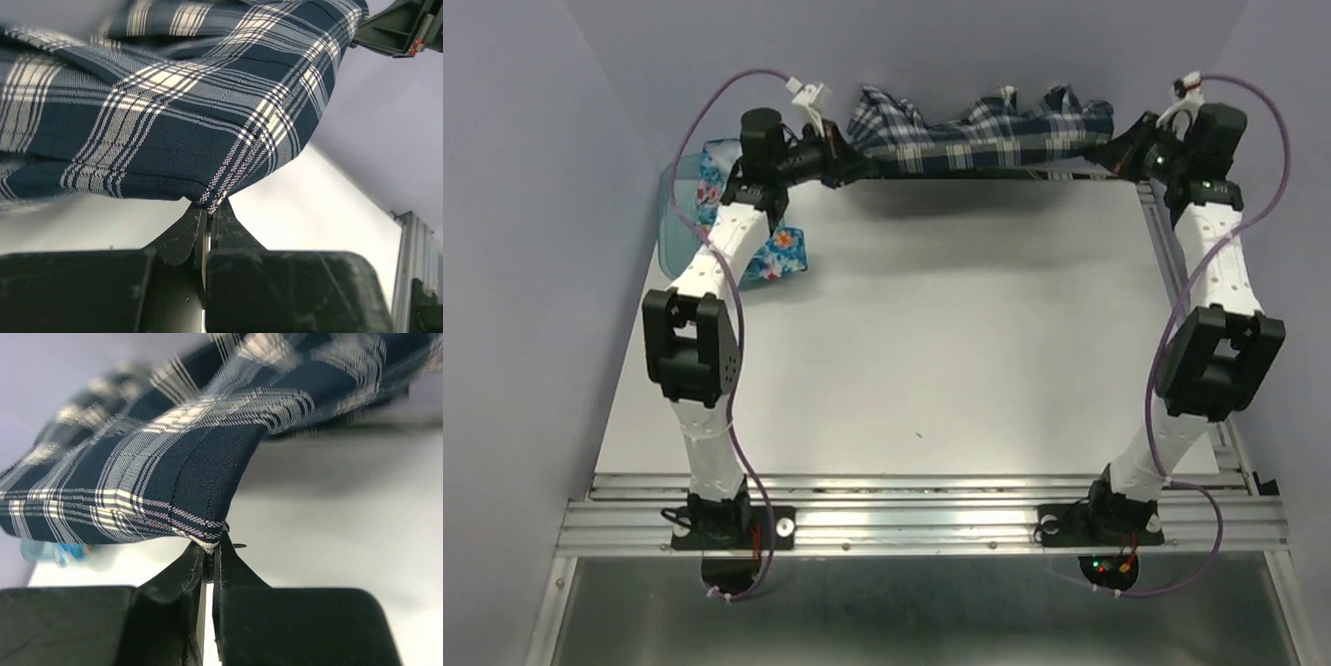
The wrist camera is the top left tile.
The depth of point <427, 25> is 35.1cm.
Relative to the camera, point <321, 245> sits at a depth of 58.2cm.
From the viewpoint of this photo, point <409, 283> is 64.0cm away.
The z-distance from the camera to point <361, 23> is 36.2cm.
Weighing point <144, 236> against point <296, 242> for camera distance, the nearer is point <144, 236>.
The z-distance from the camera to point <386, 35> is 37.3cm.
